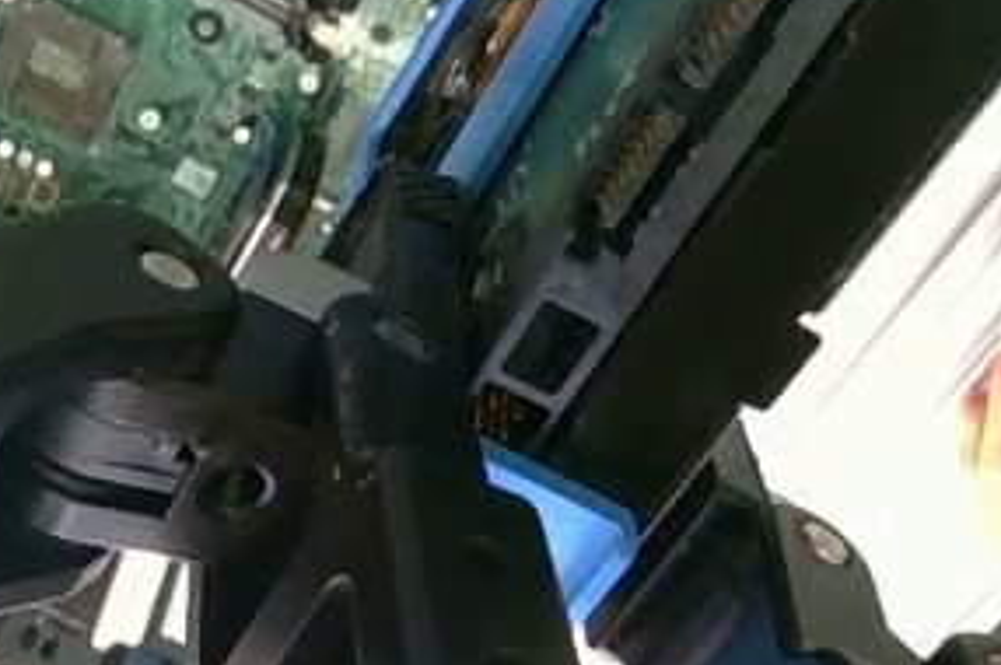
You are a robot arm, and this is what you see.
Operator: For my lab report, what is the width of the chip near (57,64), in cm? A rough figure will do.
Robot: About 4 centimeters, judging by the image.
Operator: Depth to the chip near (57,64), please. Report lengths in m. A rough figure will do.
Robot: Approximately 0.47 meters.
